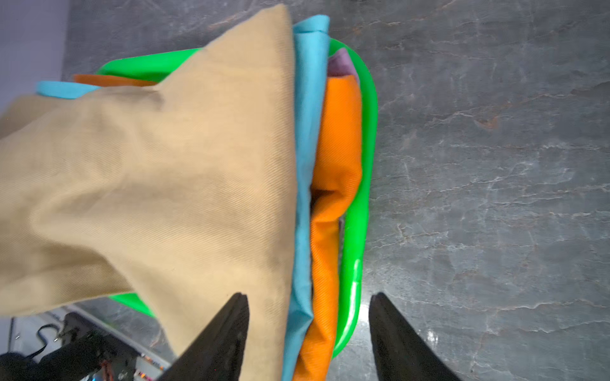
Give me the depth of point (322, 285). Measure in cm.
15.5

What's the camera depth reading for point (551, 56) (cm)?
20.7

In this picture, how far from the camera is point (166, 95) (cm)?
17.0

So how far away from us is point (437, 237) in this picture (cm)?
23.2

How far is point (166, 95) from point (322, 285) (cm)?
18.3

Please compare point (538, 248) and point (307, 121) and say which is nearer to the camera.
point (307, 121)

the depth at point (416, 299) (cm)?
23.7

